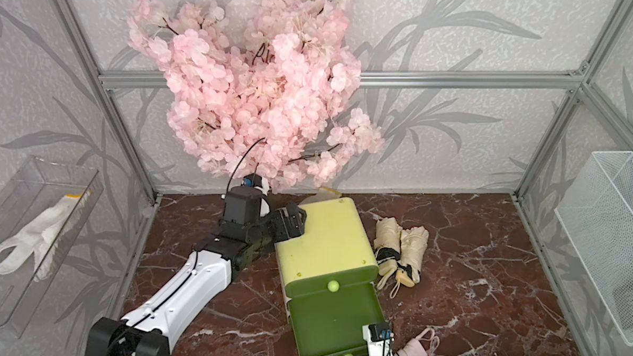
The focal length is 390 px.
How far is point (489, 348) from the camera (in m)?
0.912
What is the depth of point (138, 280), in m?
1.036
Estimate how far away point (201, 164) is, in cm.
75.8
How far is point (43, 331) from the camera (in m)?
0.810
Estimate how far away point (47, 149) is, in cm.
81.9
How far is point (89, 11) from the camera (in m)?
0.854
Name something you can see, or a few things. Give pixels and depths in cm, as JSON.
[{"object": "pink cherry blossom tree", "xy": [272, 96], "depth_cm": 71.3}]
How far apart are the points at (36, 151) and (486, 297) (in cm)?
107.9
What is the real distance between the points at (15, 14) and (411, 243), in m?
0.979
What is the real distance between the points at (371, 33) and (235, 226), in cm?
56.5
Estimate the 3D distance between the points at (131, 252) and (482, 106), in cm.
107.4
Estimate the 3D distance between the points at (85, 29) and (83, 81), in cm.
11.5
